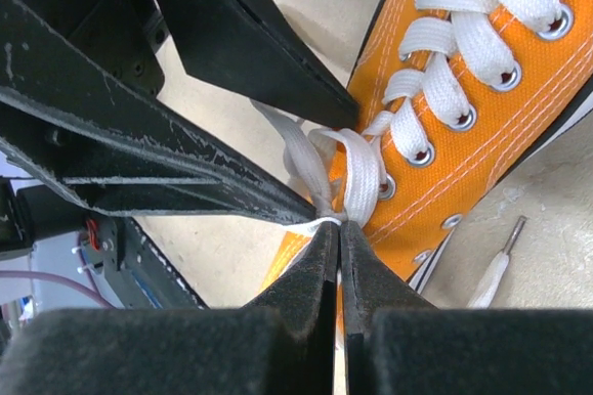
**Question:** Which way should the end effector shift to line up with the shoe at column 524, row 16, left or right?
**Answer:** right

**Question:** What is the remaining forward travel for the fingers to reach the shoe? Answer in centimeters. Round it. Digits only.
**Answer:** 2

